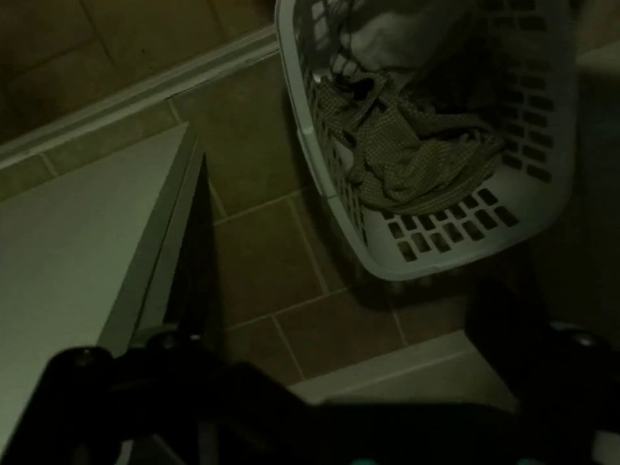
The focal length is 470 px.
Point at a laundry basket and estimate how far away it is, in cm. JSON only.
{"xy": [385, 270], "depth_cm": 92.6}
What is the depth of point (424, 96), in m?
0.939
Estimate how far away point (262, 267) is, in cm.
120.1
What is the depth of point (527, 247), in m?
1.201
